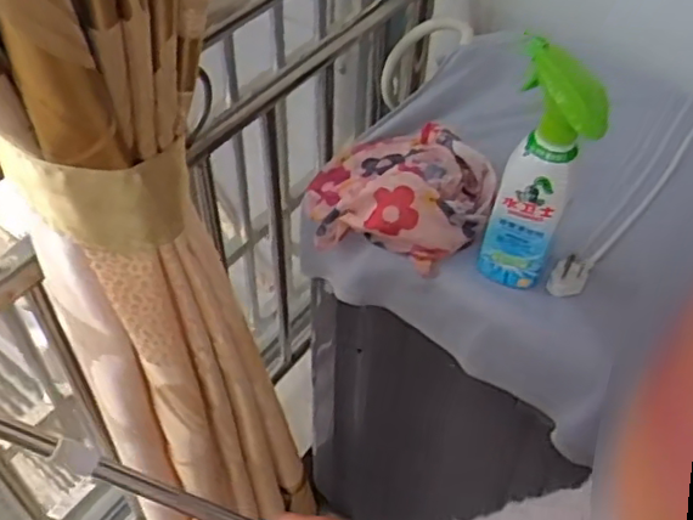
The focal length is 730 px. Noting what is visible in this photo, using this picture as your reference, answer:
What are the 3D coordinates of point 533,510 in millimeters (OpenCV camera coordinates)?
(132, 178, 516)

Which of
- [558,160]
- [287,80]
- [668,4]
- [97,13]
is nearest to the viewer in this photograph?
[97,13]

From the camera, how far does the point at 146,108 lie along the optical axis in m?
0.386

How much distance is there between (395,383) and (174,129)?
3.885 feet

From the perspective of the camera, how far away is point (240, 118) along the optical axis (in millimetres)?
933

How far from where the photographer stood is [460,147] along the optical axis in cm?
76.2

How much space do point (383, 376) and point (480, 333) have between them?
2.675 ft

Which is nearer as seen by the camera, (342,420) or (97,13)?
(97,13)

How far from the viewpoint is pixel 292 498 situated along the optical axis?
0.858 meters

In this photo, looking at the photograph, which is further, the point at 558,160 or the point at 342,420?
the point at 342,420

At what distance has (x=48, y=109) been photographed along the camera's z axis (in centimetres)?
35.7

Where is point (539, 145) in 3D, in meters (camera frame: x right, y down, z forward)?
(0.163, -0.097, 0.616)

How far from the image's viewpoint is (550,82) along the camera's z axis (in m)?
0.582

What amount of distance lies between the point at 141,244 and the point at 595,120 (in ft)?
1.138

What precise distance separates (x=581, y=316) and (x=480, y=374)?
4.65 inches

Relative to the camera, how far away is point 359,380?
1532mm

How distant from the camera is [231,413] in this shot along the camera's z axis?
2.035 feet

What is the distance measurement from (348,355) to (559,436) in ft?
2.692

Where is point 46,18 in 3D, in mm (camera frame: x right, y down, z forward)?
(-127, -102, 308)

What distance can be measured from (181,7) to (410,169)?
393mm

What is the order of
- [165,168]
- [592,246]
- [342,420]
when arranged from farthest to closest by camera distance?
[342,420], [592,246], [165,168]

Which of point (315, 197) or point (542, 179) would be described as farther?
point (315, 197)

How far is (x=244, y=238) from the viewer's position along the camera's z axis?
141.4 centimetres
